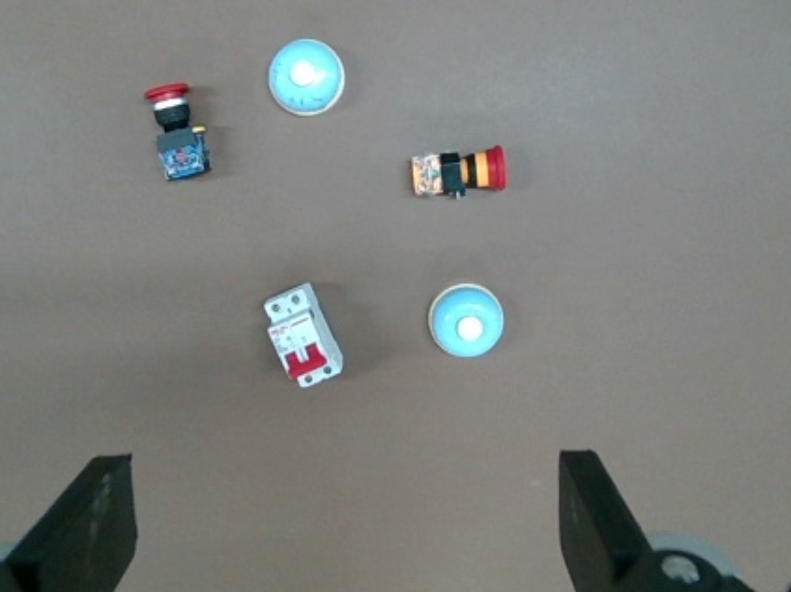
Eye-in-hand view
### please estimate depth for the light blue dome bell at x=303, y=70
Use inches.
~23.2 in

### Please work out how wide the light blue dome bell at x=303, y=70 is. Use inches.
~2.4 in

